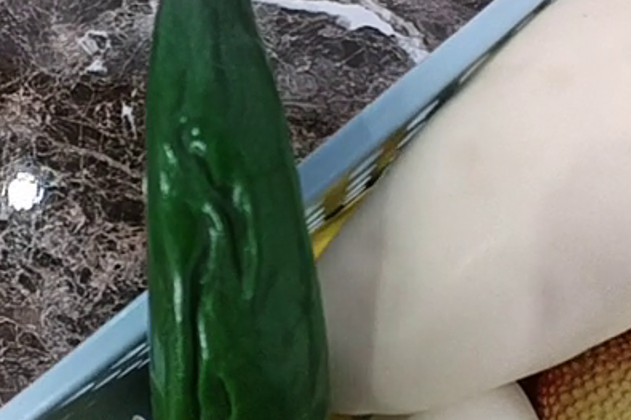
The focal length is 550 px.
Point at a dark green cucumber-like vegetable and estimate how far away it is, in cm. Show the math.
Position in the image: (232, 270)
Endpoints: (148, 227), (306, 224)
Span in the image = √((306 − 148)² + (227 − 224)²) = 158 px
Physical span ≈ 2.0 cm
Depth = focal length × physical span / span in the image = 550 × 2.0 / 158 = 7.0 cm
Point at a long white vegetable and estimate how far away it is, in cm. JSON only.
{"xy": [551, 190], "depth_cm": 7.3}
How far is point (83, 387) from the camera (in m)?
0.10
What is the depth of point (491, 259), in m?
0.07
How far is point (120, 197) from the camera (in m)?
0.18
